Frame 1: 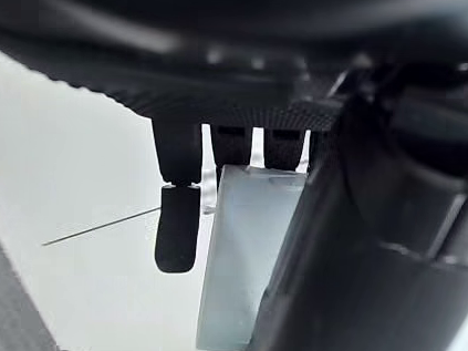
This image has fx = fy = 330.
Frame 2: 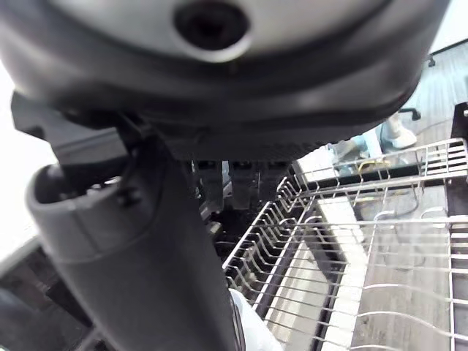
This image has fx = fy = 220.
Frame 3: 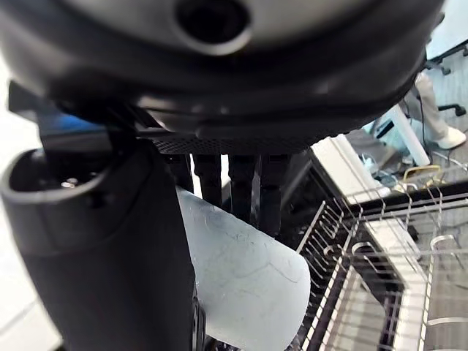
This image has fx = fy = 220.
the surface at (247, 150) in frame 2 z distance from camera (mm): 76
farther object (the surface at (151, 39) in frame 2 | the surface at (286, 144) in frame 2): surface at (286, 144) in frame 2
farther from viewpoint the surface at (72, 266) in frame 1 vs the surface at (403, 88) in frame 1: surface at (72, 266) in frame 1
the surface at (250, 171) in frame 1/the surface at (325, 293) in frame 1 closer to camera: surface at (325, 293) in frame 1
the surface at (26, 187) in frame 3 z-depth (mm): 42
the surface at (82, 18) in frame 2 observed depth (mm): 40
